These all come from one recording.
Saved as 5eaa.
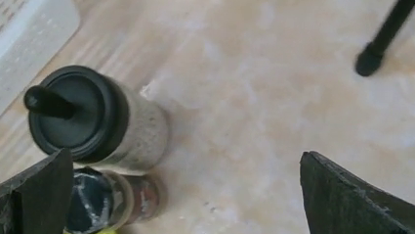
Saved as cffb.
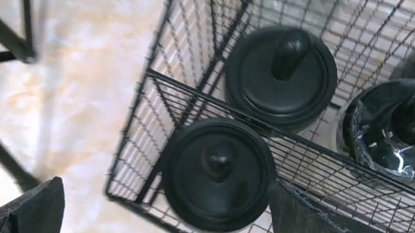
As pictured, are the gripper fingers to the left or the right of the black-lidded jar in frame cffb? Left.
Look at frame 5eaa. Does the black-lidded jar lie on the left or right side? Left.
